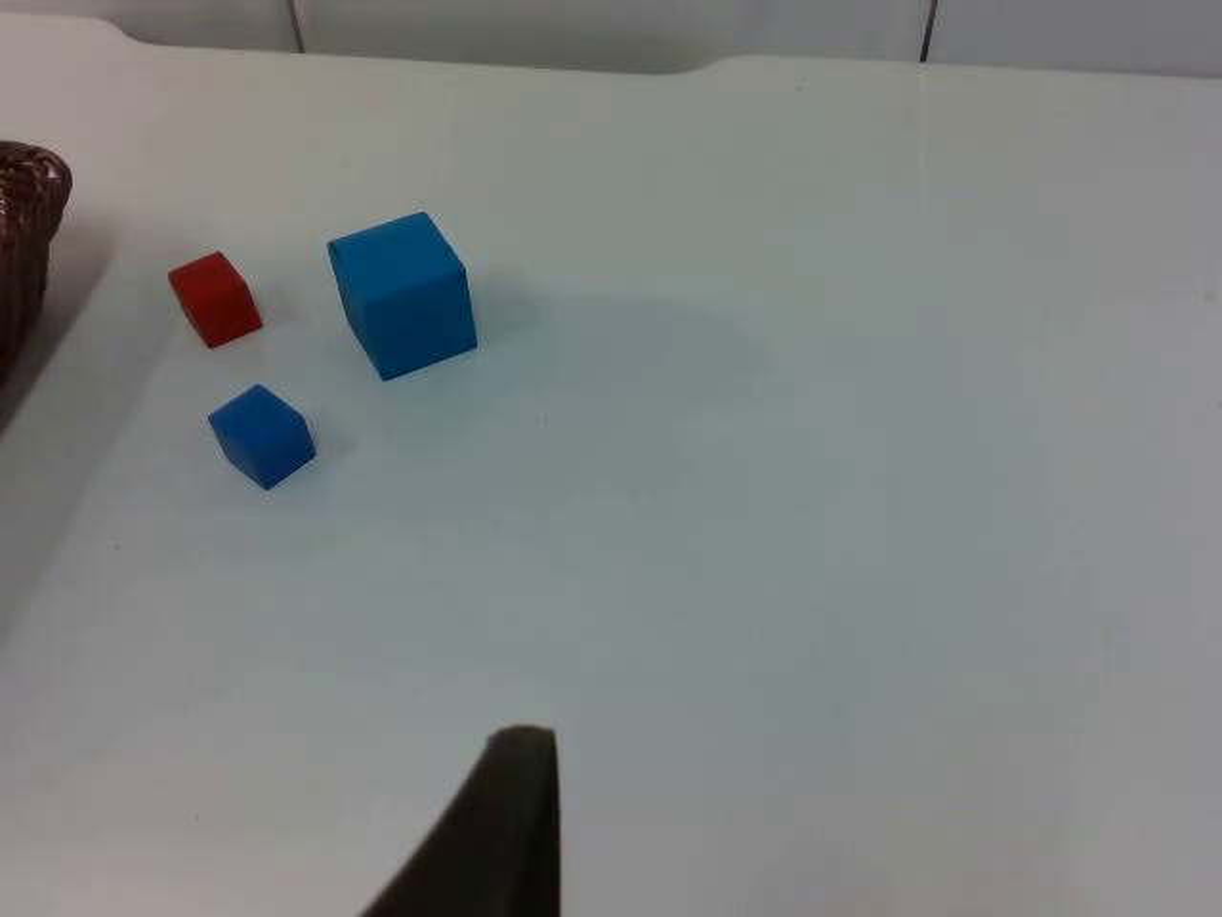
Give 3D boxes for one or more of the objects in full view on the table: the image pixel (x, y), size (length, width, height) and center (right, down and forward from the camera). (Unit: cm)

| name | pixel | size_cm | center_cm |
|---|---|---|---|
| small blue cube | [262, 436] | [3.2, 3.2, 2.8] | [-15.1, -0.6, 50.6] |

